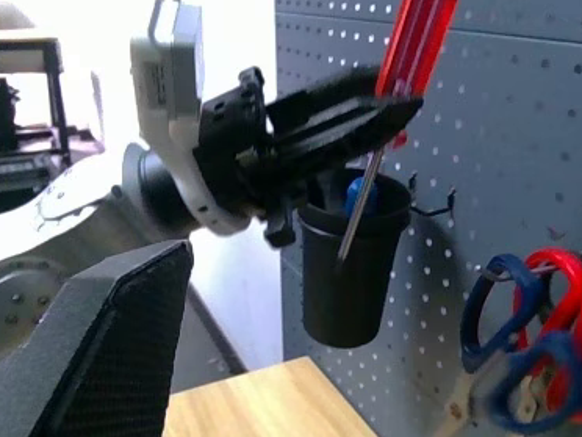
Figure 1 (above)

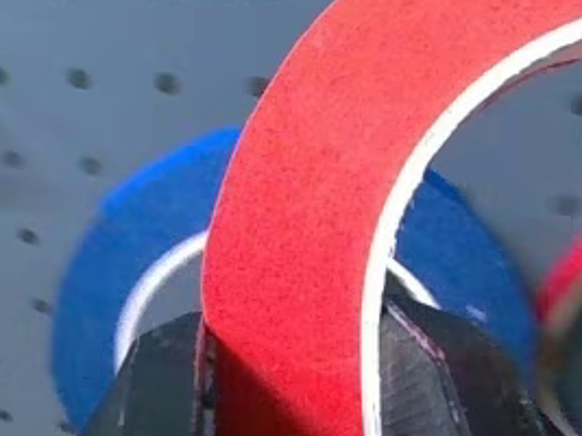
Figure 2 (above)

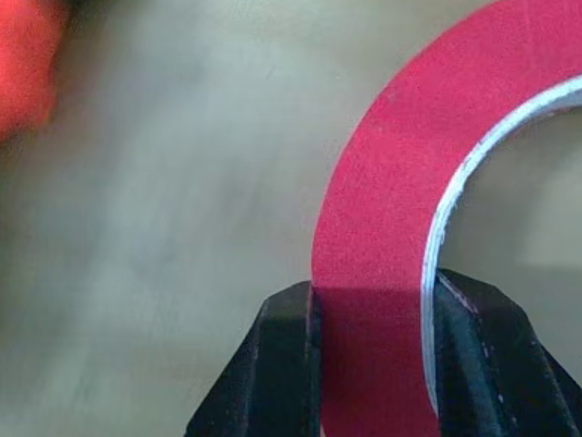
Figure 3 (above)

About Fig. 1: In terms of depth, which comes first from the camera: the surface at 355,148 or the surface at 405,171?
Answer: the surface at 355,148
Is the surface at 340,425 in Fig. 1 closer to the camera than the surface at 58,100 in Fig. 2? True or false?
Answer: false
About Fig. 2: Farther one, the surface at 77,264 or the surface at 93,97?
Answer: the surface at 93,97
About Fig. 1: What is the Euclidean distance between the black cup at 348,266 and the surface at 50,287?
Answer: 19.1 cm
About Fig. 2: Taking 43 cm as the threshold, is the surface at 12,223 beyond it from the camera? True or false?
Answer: false
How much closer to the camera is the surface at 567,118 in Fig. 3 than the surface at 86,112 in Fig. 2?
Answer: 13.1 cm
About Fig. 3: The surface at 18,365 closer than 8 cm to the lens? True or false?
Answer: false
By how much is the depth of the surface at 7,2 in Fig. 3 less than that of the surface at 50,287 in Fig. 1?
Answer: 20.7 cm
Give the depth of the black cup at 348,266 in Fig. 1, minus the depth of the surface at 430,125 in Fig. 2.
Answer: 32.1 cm
